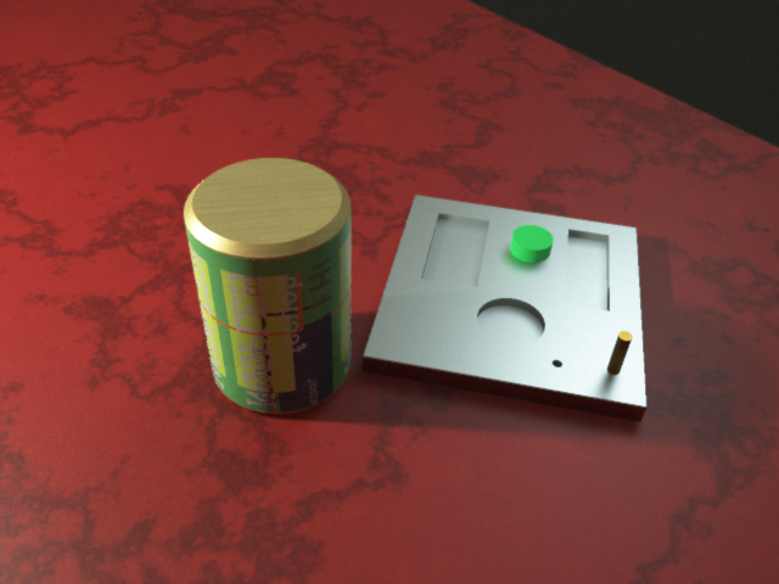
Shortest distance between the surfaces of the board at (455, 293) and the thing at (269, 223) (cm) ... 0.7
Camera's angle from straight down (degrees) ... 48
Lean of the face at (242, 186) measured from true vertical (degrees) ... 90
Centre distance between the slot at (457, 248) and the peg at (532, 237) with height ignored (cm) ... 4.6
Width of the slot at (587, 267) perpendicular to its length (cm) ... 2.6
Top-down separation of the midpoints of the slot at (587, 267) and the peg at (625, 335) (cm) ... 8.4
